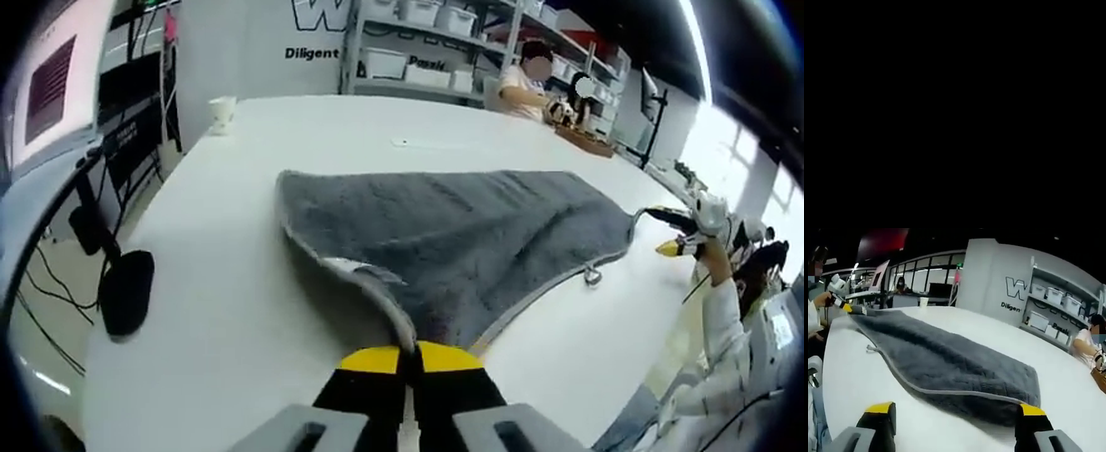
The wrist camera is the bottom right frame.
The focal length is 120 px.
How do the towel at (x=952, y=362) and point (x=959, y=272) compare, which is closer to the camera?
towel at (x=952, y=362)
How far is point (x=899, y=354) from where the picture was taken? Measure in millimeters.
260
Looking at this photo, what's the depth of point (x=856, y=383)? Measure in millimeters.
147
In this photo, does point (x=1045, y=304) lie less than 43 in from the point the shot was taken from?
No.
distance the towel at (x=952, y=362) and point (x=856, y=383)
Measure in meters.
0.208
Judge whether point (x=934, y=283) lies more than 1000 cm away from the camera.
No.
